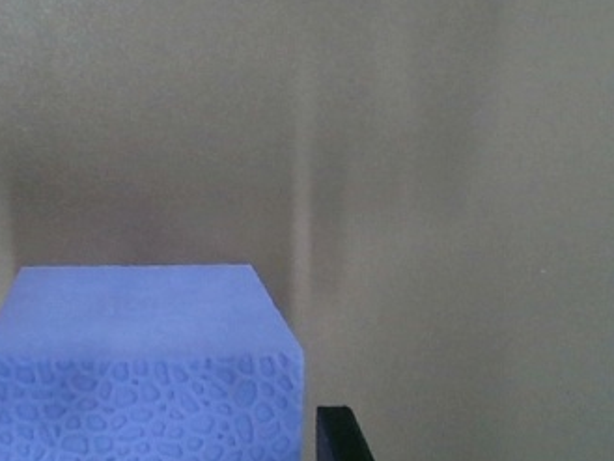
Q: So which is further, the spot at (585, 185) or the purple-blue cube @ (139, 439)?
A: the spot at (585, 185)
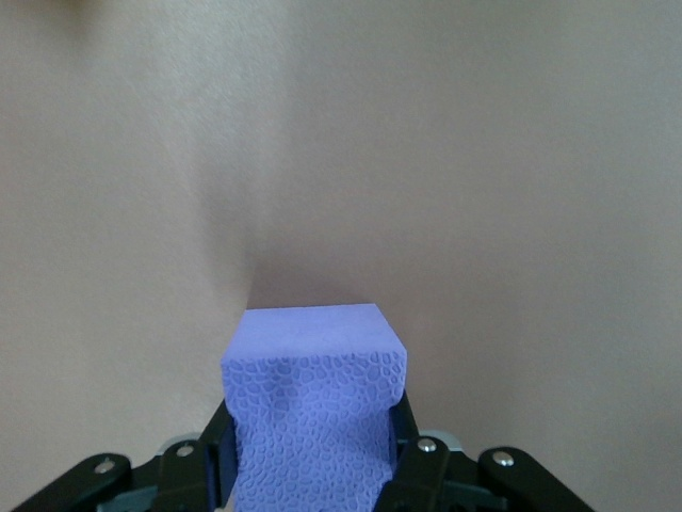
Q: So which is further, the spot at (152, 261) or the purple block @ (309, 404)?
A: the spot at (152, 261)
